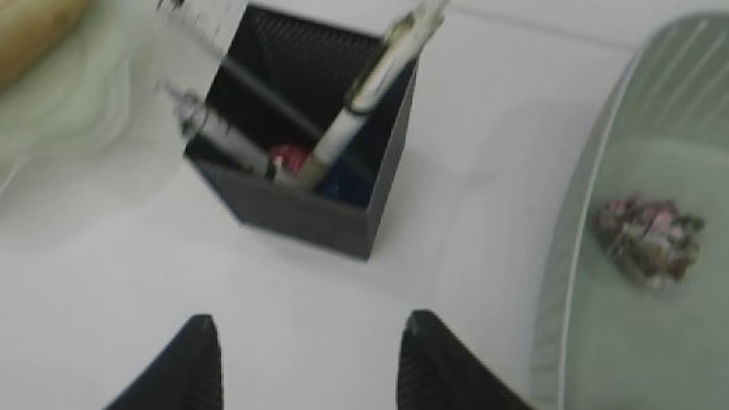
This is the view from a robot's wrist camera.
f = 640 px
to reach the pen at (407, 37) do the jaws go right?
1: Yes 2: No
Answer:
1: Yes
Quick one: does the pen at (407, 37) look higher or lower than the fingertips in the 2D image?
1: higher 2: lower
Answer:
1: higher
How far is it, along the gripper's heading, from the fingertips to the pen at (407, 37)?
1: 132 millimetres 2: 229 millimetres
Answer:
1: 132 millimetres
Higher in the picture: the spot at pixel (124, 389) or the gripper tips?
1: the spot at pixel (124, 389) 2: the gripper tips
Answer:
2: the gripper tips
